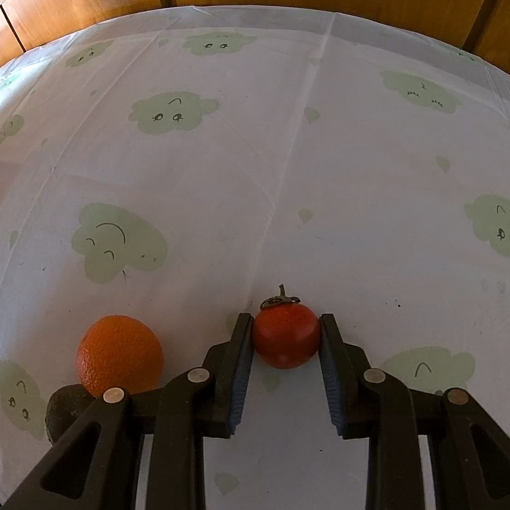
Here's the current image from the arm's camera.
the tomato at (285,327) measured width = 28 millimetres
